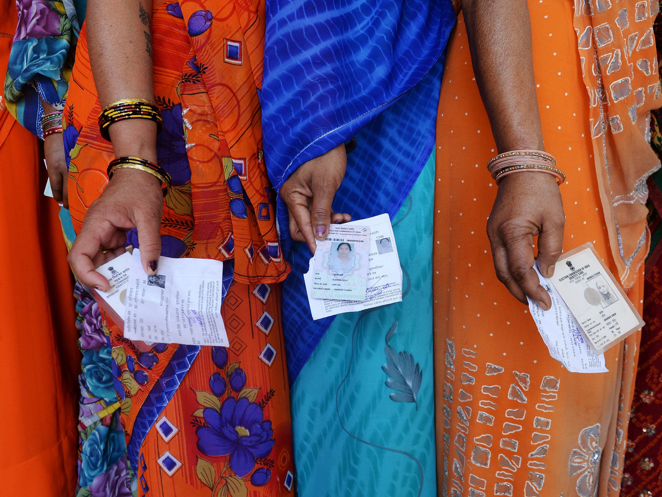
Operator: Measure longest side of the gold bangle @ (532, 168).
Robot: 2.4 inches
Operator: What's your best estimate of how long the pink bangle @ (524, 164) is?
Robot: 2.7 inches
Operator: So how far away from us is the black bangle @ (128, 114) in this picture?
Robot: 19.5 inches
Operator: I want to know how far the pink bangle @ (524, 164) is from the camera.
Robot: 17.8 inches
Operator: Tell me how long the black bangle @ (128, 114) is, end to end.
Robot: 2.4 inches
